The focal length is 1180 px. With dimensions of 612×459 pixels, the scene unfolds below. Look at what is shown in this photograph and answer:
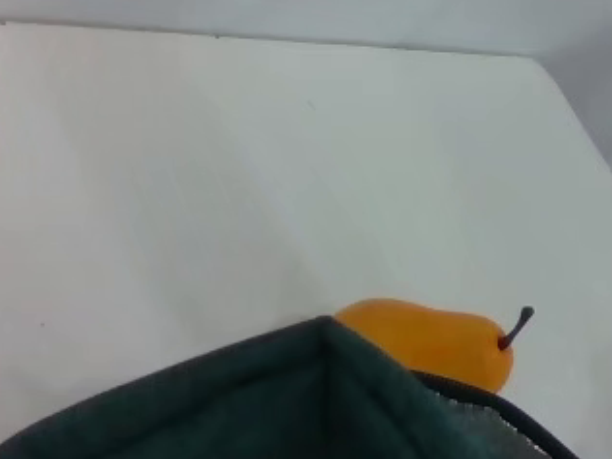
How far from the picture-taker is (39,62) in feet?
1.599

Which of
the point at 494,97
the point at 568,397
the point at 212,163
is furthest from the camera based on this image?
the point at 494,97

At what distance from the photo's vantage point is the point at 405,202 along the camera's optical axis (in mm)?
632

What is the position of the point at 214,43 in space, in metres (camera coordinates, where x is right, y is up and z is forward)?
(-0.045, 0.091, 0.583)

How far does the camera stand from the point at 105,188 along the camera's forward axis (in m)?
0.475

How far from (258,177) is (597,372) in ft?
0.844

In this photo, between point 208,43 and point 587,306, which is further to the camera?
point 587,306

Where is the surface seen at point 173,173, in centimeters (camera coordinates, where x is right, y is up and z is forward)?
(-5.7, 2.4, 50.9)

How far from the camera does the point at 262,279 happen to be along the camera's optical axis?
0.513 meters

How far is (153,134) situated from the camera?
0.515 metres

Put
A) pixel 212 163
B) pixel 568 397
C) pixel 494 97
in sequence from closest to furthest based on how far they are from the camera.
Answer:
pixel 212 163 → pixel 568 397 → pixel 494 97

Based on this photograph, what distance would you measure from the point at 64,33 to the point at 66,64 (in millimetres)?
17

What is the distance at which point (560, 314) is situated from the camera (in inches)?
27.16

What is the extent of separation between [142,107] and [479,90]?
318 mm

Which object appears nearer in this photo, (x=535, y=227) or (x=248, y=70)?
(x=248, y=70)

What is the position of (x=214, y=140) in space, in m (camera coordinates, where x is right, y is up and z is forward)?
(-0.042, 0.041, 0.542)

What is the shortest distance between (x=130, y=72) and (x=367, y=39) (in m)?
0.200

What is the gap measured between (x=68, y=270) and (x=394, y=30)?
31.5cm

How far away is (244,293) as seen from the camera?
0.500 metres

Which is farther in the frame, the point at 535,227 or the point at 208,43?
the point at 535,227

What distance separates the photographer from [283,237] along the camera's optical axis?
541mm

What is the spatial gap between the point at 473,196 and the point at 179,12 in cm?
22.7

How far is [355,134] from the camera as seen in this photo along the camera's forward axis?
63.4cm
